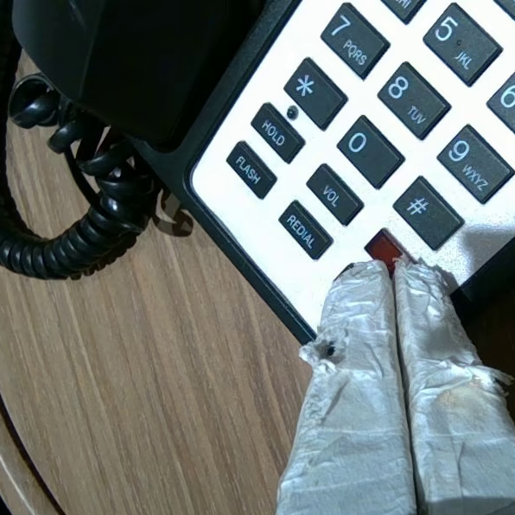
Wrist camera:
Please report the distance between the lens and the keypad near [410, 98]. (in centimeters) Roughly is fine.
13 cm or so.
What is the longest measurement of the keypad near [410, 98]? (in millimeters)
It measures roughly 15 mm.
